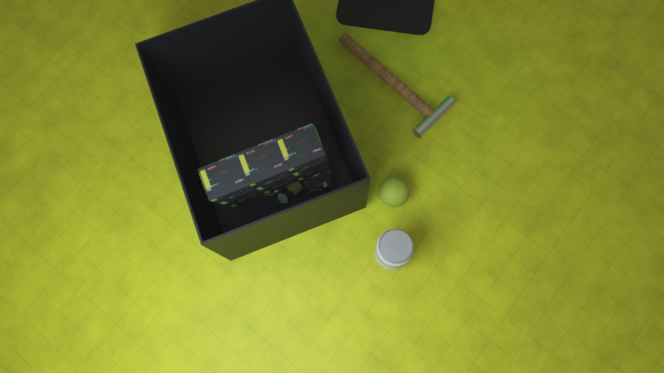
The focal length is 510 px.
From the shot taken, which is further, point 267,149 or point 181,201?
point 181,201

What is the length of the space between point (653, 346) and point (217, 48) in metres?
1.036

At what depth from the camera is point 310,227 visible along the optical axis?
1.041 m

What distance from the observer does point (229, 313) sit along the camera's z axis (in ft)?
3.352

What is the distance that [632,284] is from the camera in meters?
1.012

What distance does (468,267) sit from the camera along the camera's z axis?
3.381 feet

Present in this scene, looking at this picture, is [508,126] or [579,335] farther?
[508,126]

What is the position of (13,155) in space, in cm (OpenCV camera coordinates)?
(-70.0, -6.9, 112.4)

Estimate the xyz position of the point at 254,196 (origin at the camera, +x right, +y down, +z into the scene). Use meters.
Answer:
(-0.151, 0.020, 0.998)

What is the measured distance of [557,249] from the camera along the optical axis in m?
1.034

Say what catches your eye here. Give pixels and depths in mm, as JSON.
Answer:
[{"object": "hammer", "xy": [401, 88], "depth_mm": 1110}, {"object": "box", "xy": [264, 167], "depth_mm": 869}, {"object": "battery", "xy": [289, 192], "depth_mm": 994}, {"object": "jar", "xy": [393, 249], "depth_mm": 927}]

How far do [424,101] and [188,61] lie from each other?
50.0 centimetres

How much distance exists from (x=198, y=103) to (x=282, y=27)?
0.835 ft

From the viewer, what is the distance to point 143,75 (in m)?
1.165

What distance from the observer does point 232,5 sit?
1205 millimetres

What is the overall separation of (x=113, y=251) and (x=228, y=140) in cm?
33.3

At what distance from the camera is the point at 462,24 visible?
1174 millimetres

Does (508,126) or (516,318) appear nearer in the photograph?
(516,318)
